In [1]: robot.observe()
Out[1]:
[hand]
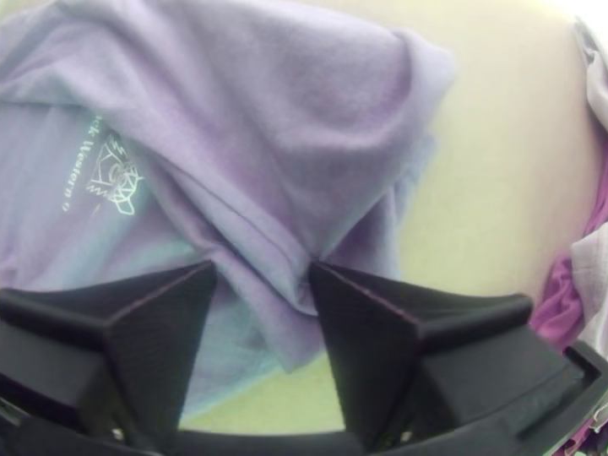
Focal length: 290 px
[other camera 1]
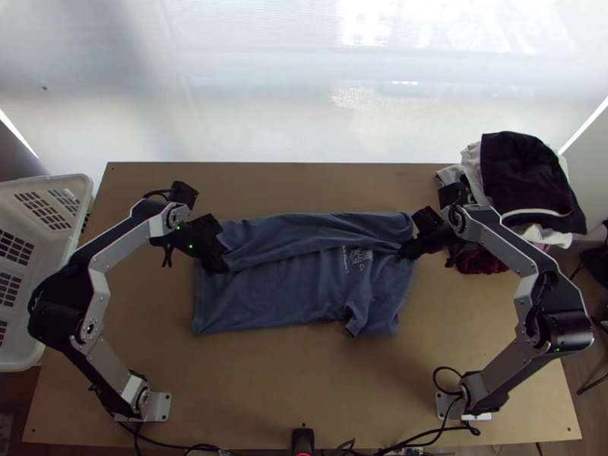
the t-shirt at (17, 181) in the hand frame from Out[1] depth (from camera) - 14.7 cm
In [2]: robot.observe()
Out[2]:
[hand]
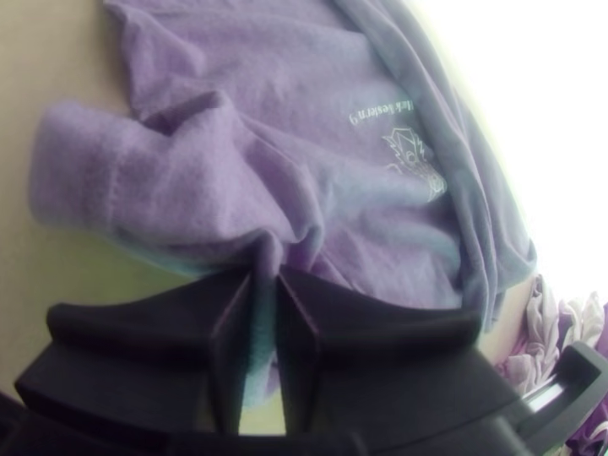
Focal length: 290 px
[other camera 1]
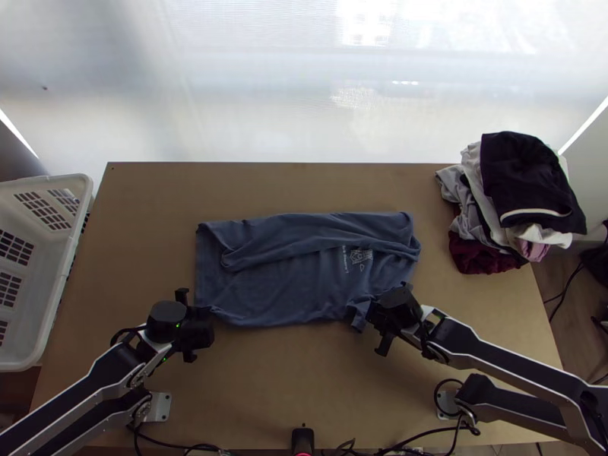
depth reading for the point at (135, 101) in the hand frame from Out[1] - 11.8 cm
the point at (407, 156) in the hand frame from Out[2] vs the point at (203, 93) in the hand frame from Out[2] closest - the point at (203, 93) in the hand frame from Out[2]
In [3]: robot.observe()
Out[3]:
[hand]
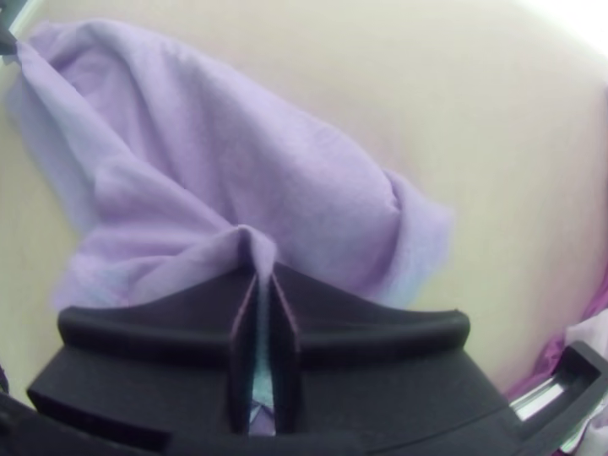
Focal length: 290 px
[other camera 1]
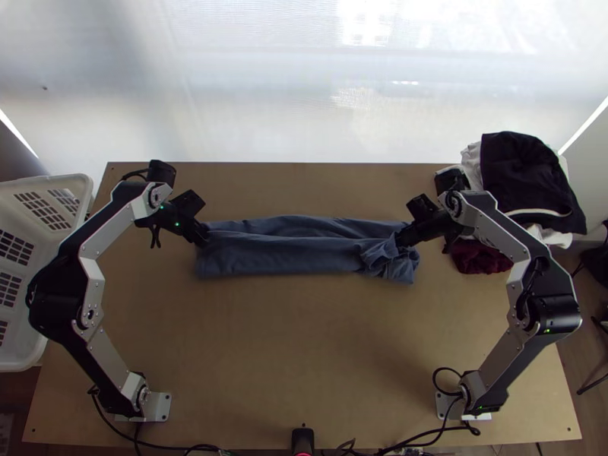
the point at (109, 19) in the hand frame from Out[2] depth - 10.1 cm
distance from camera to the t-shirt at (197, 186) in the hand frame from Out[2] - 9.7 cm
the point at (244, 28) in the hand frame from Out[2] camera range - 13.8 cm
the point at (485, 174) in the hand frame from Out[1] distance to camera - 12.5 cm
